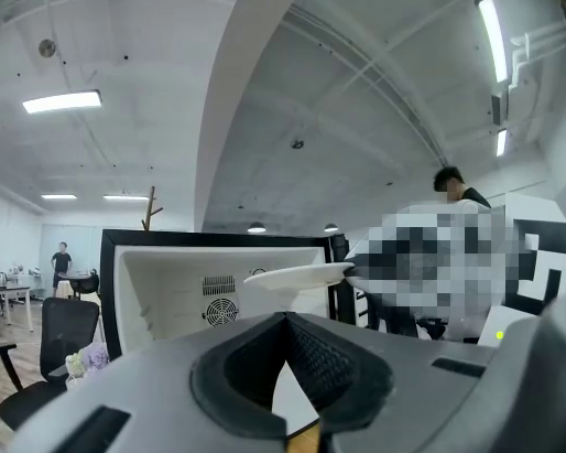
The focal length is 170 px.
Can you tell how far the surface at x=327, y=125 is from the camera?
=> Approximately 2591 mm
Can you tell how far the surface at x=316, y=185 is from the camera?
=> Approximately 4204 mm
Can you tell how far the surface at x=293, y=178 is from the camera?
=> Approximately 3867 mm
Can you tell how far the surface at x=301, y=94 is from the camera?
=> Approximately 2029 mm
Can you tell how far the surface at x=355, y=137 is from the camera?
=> Approximately 2847 mm
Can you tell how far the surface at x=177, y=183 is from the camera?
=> Approximately 3890 mm
